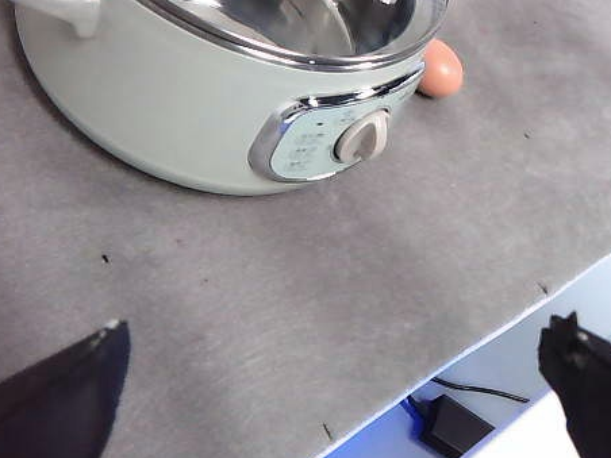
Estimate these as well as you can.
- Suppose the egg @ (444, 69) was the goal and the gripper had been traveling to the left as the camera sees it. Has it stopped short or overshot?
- overshot
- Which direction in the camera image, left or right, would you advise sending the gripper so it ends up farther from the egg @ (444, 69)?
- left
